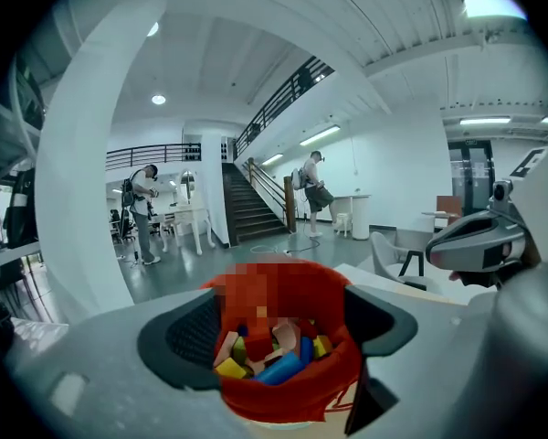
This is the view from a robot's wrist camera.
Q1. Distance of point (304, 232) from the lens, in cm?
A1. Roughly 301.8 centimetres.

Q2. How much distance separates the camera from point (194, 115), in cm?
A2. I'd say 478.3 centimetres.

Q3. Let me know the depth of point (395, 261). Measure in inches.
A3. The camera is 31.7 inches from point (395, 261).

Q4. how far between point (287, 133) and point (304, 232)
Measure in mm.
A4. Around 2564 millimetres.

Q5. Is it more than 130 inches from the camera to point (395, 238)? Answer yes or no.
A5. no

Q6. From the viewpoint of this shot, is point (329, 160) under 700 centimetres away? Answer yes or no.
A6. yes

